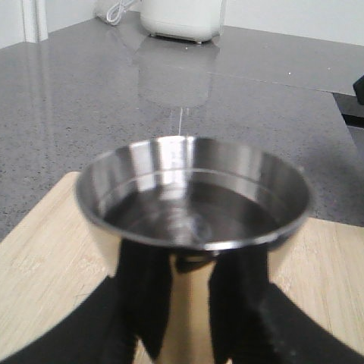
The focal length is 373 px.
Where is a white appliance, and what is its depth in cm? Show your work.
Location: (181, 17)
Opposite edges: (140, 22), (222, 22)
Size in the image = 222 - 140 = 82 px
Real size: about 20.6 cm
Depth = focal length * real size / size in the image = 373 * 20.6 / 82 = 93.7 cm
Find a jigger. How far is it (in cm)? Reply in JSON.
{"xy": [191, 228], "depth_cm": 9.1}
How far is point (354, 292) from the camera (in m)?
0.254
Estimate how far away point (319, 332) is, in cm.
7.2
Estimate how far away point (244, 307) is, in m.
0.070
